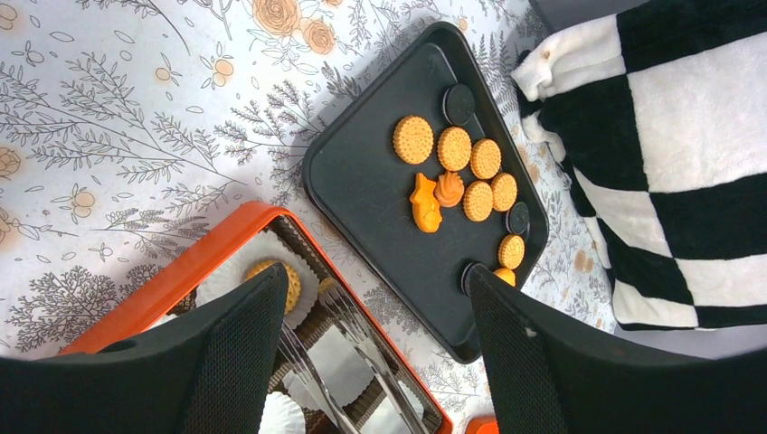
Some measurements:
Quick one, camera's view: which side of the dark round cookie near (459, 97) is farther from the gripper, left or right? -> right
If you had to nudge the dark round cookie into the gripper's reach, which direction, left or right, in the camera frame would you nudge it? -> left
